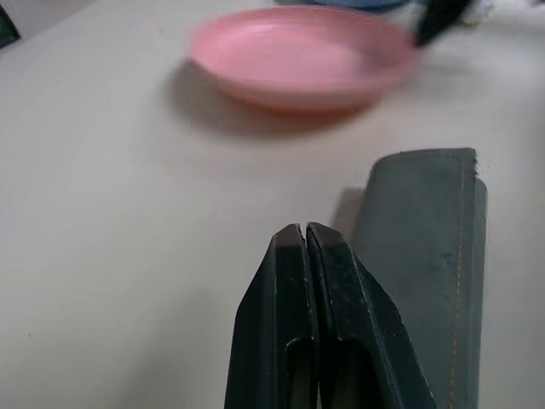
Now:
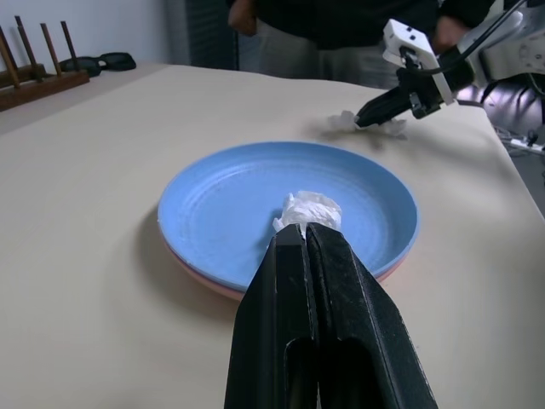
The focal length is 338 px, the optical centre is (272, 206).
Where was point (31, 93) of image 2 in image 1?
out of view
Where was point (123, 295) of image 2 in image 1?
[208, 154]
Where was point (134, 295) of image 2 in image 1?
[218, 154]
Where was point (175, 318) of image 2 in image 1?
[258, 173]
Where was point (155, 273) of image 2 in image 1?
[235, 135]
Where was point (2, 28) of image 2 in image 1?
out of view
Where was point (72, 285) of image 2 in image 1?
[162, 147]
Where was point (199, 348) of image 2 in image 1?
[282, 198]
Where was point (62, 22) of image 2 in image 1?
out of view
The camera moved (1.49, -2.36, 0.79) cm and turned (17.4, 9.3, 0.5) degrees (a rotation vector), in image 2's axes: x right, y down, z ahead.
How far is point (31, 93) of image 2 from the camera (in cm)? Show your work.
In image 1: out of view, so can't triangulate
Depth ≈ 56.2 cm
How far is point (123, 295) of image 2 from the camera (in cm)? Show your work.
In image 1: (208, 154)
Lens distortion: small
With the camera's turn undone = (208, 154) rotated by (-17.4, -9.3, -0.5) degrees = (148, 259)
Disparity in y = 259 − 295 = -36 px
Pixels from centre = 259 − 206 = 53 px
Depth = (focal length × move down − pixels from centre × move ahead) / disparity = (338 × (-2.36) − 53 × 0.79) / (-36) = (-797.68 − 41.87) / (-36) = -839.55 / (-36) = 23.3 cm
